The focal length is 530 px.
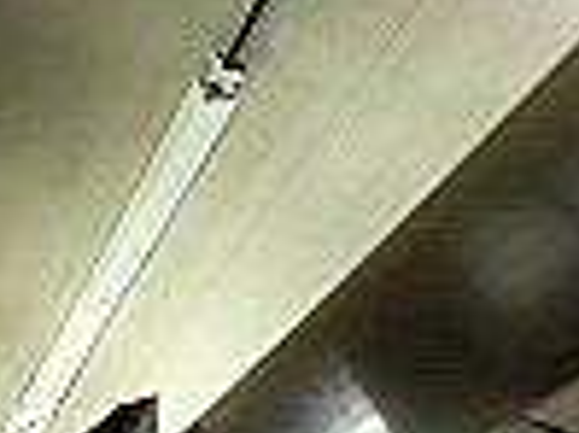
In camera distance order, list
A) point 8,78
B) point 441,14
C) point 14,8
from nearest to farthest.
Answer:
1. point 14,8
2. point 8,78
3. point 441,14

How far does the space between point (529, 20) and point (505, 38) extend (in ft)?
0.104

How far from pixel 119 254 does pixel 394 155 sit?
430 millimetres

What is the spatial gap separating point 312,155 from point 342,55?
0.534 ft

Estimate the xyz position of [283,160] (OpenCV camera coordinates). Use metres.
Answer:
(-0.010, -0.090, 0.846)

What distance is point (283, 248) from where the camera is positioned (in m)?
0.949

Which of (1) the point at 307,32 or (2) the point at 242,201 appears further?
(2) the point at 242,201

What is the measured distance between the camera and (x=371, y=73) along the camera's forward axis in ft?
2.480

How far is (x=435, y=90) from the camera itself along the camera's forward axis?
2.419 feet

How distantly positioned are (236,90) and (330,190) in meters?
0.262

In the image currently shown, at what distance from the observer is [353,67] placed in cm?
75.4

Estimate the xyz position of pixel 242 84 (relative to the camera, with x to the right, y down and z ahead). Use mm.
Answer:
(-63, -177, 699)

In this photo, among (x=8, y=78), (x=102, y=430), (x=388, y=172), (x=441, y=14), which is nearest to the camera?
(x=102, y=430)

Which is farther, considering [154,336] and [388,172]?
[154,336]

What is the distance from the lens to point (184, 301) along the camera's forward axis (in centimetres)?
108.4

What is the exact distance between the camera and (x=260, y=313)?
1.053 metres

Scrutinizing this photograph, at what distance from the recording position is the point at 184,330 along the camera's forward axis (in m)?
1.147

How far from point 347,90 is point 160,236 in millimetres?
389

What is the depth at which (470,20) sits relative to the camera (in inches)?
26.99

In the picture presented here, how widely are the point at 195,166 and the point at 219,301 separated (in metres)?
0.434

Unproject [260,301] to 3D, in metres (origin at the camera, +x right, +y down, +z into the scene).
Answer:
(-0.059, 0.165, 1.037)

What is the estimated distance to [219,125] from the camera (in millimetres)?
670

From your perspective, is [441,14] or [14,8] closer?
[14,8]
